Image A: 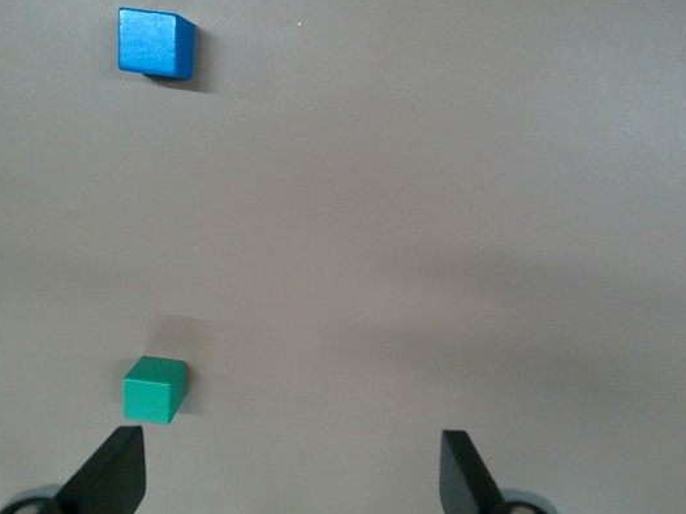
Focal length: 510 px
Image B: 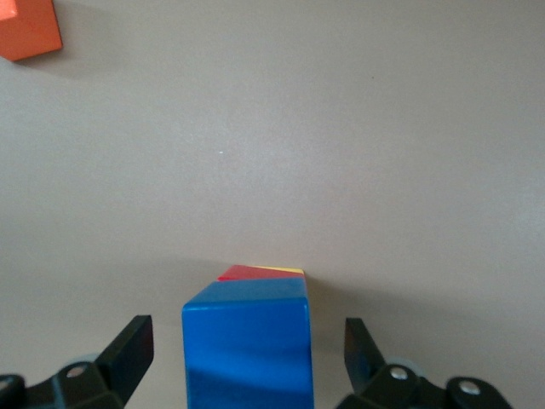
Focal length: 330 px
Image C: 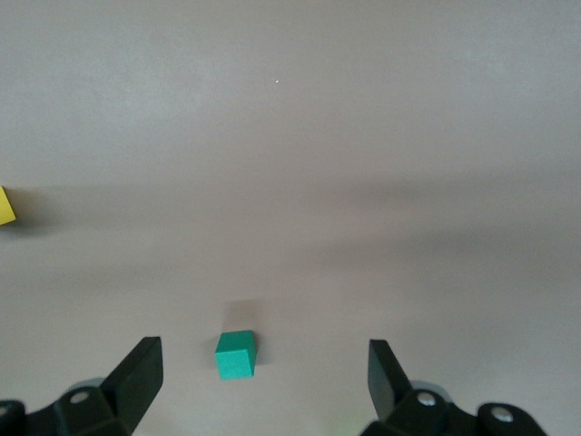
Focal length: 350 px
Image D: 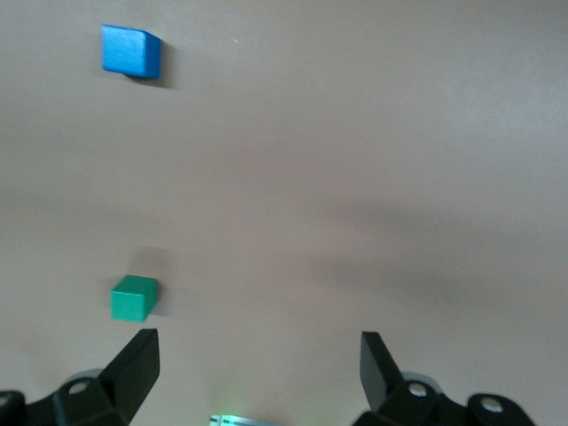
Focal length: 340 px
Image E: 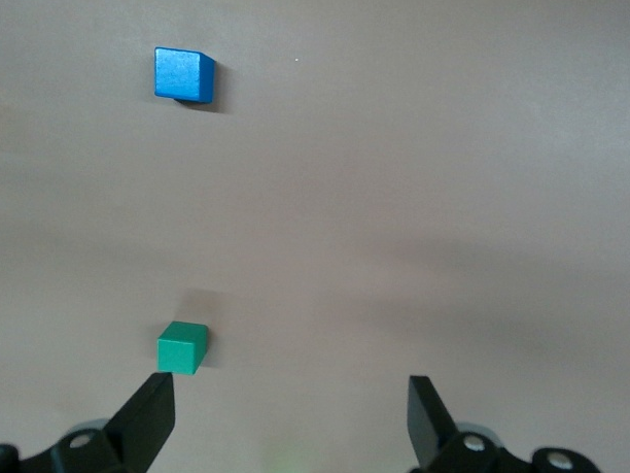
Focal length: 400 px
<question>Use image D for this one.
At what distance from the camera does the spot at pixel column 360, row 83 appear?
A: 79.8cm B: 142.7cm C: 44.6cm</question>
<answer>C: 44.6cm</answer>
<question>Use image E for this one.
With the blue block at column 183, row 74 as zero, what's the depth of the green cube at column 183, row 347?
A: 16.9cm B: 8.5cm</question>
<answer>B: 8.5cm</answer>
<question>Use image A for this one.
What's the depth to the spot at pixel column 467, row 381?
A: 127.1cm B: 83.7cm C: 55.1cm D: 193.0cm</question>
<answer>C: 55.1cm</answer>
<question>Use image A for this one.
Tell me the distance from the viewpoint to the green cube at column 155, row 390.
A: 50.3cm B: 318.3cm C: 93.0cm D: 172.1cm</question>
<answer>A: 50.3cm</answer>
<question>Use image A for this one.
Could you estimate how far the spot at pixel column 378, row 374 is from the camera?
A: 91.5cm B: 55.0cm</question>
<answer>B: 55.0cm</answer>
